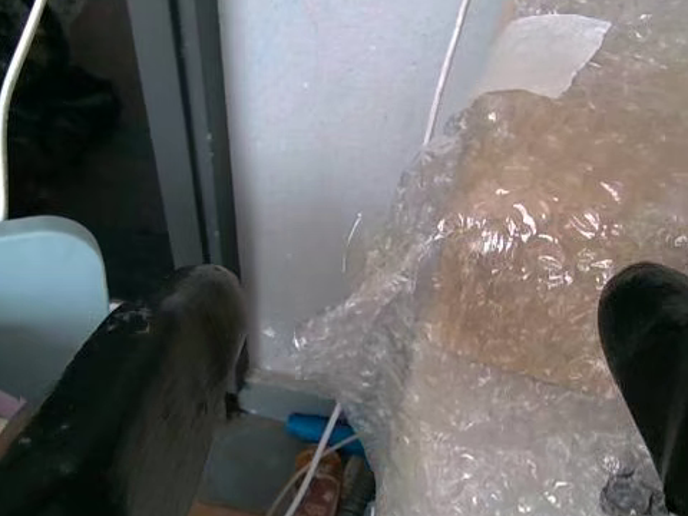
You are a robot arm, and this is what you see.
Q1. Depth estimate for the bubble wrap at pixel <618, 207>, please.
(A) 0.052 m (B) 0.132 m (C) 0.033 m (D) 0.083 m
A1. (B) 0.132 m

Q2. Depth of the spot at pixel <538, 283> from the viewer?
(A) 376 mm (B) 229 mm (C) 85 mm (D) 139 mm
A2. (D) 139 mm

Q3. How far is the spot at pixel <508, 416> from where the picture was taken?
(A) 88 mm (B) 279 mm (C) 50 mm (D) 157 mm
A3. (D) 157 mm

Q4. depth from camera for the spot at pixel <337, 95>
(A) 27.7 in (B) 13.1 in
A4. (A) 27.7 in

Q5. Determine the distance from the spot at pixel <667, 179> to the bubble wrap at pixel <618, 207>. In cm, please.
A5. 1.3 cm

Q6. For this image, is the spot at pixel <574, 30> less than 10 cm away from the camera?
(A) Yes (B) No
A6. (B) No

